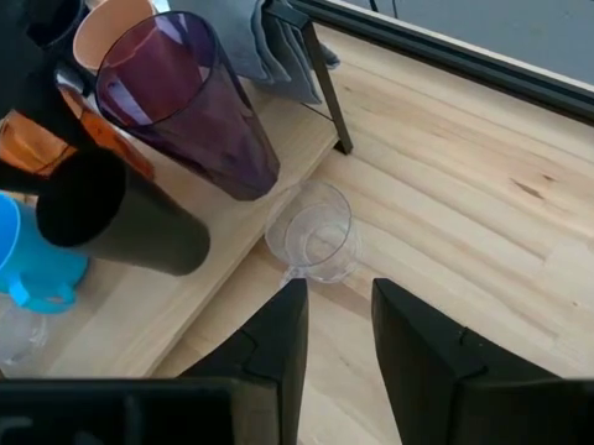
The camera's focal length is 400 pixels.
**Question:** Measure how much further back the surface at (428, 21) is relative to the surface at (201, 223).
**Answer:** Along the optical axis, the surface at (428, 21) lies beyond the surface at (201, 223) by 119.8cm.

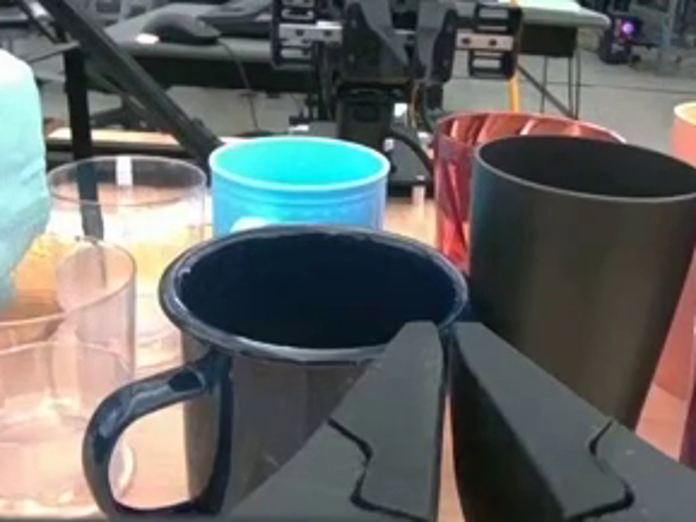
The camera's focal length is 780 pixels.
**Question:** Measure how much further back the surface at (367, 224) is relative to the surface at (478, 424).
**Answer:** Along the optical axis, the surface at (367, 224) lies beyond the surface at (478, 424) by 28.6cm.

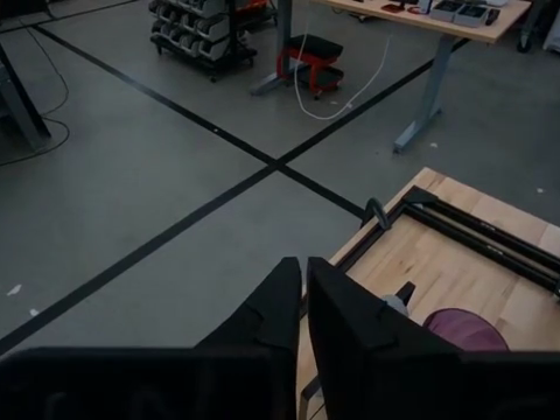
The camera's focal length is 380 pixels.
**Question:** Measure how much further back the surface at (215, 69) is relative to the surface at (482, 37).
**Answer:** Along the optical axis, the surface at (215, 69) lies beyond the surface at (482, 37) by 148.0cm.

